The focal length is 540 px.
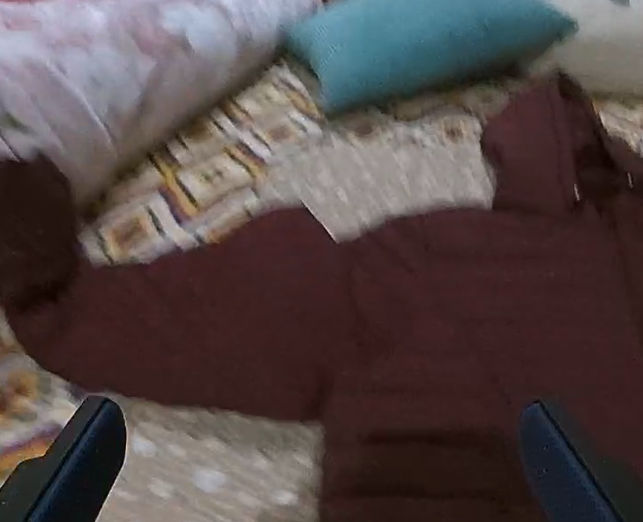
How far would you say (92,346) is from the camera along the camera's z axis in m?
0.40

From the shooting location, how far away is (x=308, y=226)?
1.370 feet

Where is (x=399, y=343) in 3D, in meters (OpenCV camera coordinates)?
(0.053, 0.056, 0.365)

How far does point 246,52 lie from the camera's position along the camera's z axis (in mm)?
841

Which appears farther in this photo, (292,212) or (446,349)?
(292,212)

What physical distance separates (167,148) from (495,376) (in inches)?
22.02

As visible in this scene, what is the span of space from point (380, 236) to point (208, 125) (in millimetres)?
428

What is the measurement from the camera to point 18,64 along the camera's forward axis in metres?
0.48

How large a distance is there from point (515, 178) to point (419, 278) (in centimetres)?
16.7

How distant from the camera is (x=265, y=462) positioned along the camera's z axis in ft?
1.07

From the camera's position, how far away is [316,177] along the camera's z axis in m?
0.61

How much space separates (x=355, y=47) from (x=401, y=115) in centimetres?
12.1

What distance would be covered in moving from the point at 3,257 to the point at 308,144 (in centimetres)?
41.4

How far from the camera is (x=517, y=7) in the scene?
28.47 inches

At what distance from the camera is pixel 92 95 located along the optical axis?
1.817 ft

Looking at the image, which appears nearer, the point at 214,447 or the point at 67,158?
the point at 214,447

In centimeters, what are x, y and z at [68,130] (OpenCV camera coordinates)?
(-26.9, -13.8, 52.0)

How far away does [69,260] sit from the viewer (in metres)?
0.48

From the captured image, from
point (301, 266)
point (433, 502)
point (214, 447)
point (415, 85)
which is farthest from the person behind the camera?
point (415, 85)

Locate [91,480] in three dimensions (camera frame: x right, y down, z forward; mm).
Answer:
(-44, 42, 91)

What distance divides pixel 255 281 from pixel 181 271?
0.09 metres

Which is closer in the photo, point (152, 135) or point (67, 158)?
point (67, 158)

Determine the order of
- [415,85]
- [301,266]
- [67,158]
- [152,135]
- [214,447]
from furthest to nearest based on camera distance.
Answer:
[415,85] → [152,135] → [67,158] → [301,266] → [214,447]
